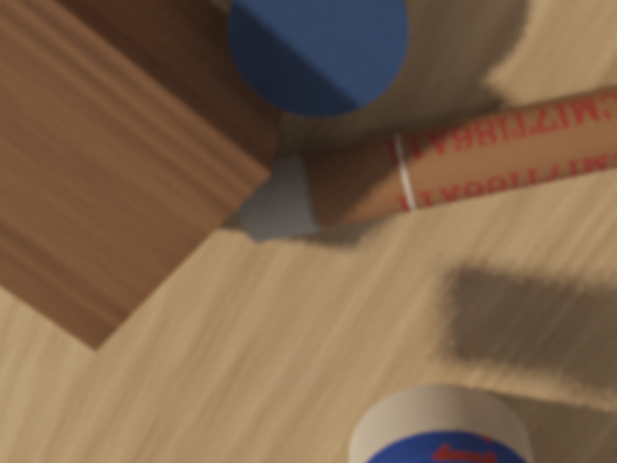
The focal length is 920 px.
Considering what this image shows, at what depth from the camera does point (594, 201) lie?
7.23 inches

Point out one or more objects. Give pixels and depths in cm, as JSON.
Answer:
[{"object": "cube", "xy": [83, 133], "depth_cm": 13.3}, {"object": "cylinder", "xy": [319, 18], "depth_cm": 14.3}, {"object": "marker", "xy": [596, 131], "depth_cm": 16.1}]

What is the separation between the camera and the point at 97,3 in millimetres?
132

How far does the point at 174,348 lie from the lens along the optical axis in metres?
0.208

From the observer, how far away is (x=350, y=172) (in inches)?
6.64

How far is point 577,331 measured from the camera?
0.200 metres

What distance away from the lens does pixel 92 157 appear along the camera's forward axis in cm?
13.5

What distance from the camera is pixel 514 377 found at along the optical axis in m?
0.207
